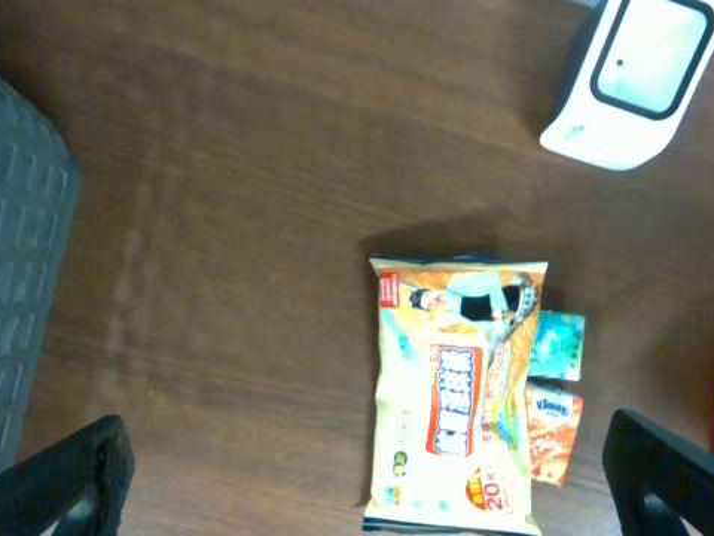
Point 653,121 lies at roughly 0.362 m from the camera.
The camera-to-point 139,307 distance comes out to 0.402 m.
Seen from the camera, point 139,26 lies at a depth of 0.412 m.
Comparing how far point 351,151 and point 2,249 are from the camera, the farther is point 351,151.
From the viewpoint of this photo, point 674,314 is 0.427 m away.
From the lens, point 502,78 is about 0.427 m away.
